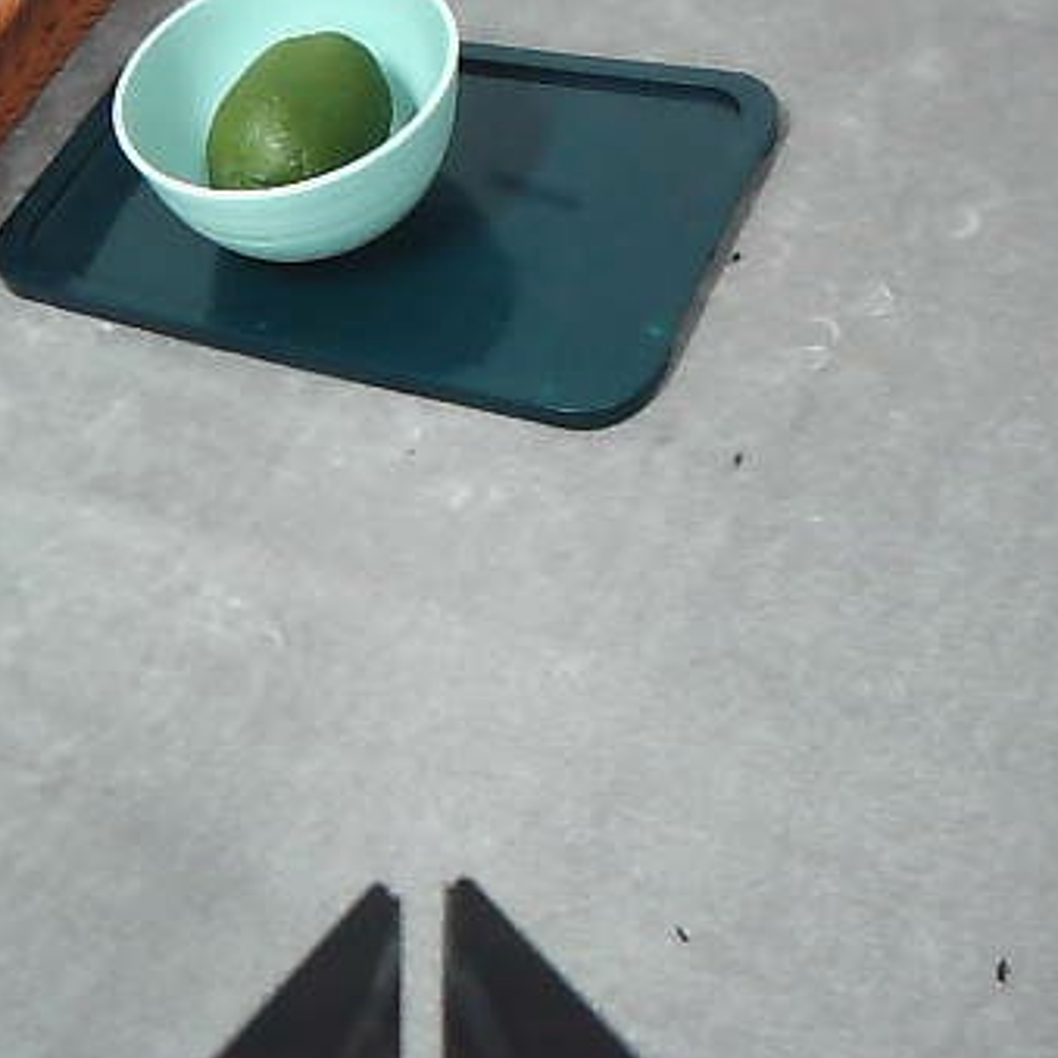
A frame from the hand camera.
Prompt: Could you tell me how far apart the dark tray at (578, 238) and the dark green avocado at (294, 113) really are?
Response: 105mm

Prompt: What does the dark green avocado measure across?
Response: 62mm

